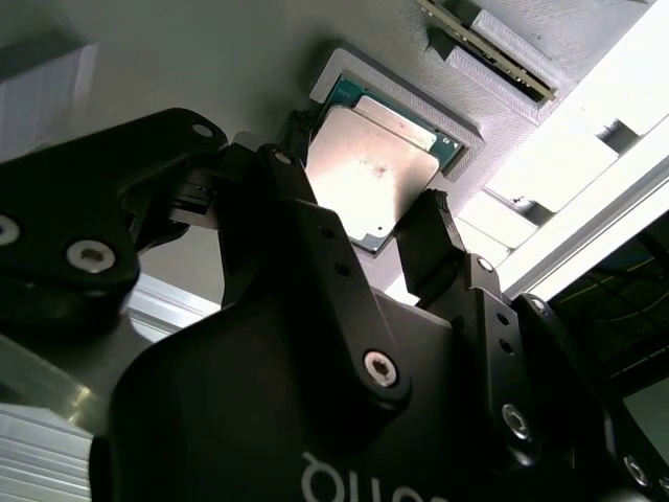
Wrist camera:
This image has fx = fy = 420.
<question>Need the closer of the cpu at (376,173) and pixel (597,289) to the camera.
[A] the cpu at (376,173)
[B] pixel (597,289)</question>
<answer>A</answer>
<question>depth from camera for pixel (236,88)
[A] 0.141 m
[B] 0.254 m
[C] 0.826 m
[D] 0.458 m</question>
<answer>A</answer>
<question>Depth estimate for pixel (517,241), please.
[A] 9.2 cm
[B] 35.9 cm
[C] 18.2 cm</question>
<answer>C</answer>
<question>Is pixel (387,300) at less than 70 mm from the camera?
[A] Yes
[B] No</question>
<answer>B</answer>
